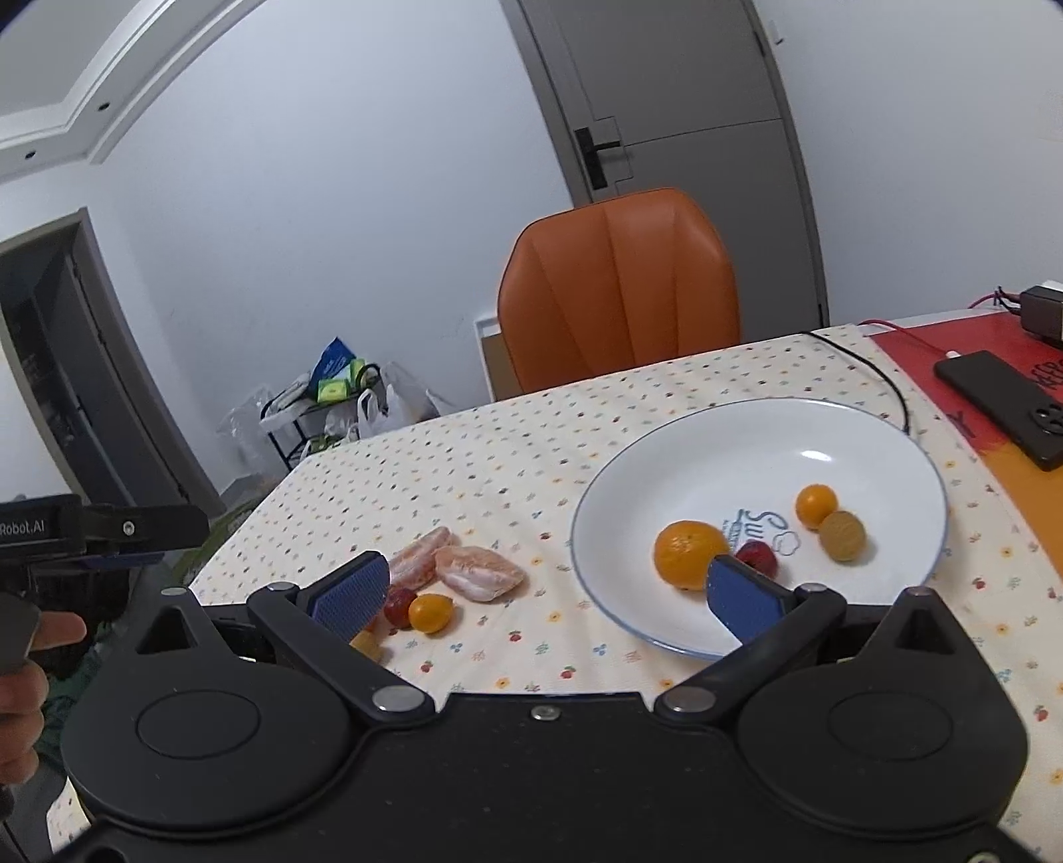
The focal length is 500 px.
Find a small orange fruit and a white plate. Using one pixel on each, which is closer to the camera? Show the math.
Small orange fruit: pixel (684, 549), depth ≈ 23.2 cm
White plate: pixel (732, 469), depth ≈ 31.3 cm
Comparison: 23.2 < 31.3
Closer: small orange fruit
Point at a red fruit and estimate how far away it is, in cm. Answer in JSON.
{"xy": [765, 558], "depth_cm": 22.2}
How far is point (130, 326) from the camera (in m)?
2.00
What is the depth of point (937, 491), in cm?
19.1
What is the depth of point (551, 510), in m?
0.36
